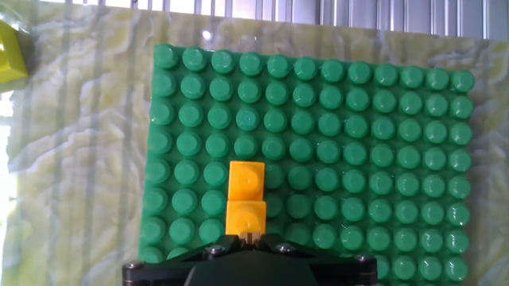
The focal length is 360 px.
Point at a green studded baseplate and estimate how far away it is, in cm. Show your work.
Pixel: (355, 131)
Opposite edges: (148, 153), (466, 180)
Span in the image = √((466 - 148)² + (180 - 153)²) = 319 px
Physical span ≈ 37.2 cm
Distance from the camera = focal length · physical span / span in the image = 360 · 37.2 / 319 = 42.0 cm
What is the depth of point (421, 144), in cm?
43.1
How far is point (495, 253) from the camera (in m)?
0.489
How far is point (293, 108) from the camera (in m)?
0.416
